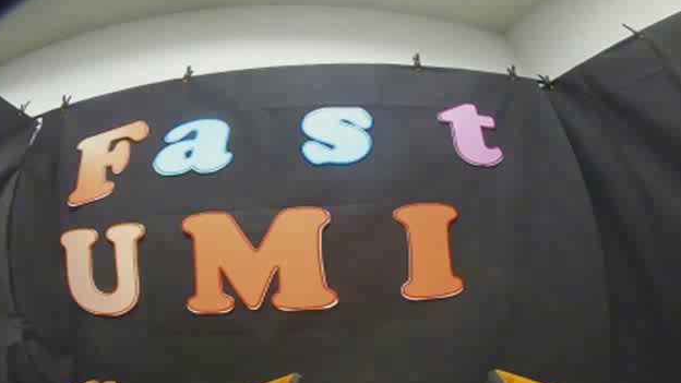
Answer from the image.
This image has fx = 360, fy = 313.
(1) Could you tell me how far apart point 230,127 and point 452,27 really are in m? Return JSON.
Solution: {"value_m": 1.24}
(2) quick q: point 670,175 farther from cam than point 522,104? Return JSON.
Solution: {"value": false}
(3) Tell me the distance from the viewpoint to point 452,27. Answer in m. Return JSON.
Solution: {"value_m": 1.51}
(4) What is the depth value of point 171,277 in m? Return JSON.
Solution: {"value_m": 0.75}
